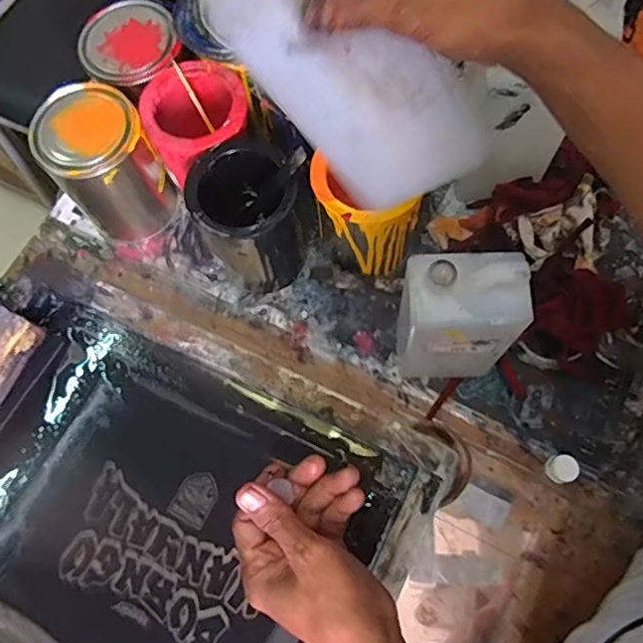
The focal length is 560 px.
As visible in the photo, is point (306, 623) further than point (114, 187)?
No

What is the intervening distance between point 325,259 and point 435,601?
1.233 ft

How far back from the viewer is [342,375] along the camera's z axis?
24.14 inches

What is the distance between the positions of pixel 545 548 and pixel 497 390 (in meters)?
0.160

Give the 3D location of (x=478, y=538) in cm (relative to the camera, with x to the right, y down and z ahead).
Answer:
(15.6, 21.5, 55.5)

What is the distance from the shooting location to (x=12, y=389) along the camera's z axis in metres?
0.590

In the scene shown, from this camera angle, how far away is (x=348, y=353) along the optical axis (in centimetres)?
61.9

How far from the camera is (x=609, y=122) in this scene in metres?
0.296

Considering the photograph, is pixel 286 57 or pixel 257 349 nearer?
pixel 286 57

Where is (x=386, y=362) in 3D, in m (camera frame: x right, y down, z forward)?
(0.071, 0.045, 0.613)

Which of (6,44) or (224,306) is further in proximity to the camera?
(6,44)

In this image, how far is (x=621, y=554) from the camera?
541 mm

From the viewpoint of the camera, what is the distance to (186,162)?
56.9 cm

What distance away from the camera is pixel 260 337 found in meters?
0.630

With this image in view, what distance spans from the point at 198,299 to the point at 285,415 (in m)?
0.180

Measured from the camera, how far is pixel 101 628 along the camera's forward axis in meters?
0.518

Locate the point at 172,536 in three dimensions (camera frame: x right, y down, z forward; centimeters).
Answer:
(-14.3, 20.6, 54.1)

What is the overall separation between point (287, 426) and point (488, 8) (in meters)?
0.410

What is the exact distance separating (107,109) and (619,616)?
0.650m

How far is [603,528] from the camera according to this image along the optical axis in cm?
55.0

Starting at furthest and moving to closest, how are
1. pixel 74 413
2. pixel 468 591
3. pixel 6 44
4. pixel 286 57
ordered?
1. pixel 6 44
2. pixel 74 413
3. pixel 468 591
4. pixel 286 57

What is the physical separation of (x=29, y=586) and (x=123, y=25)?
57.3 cm

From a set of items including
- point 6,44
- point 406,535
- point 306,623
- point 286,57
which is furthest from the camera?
point 6,44
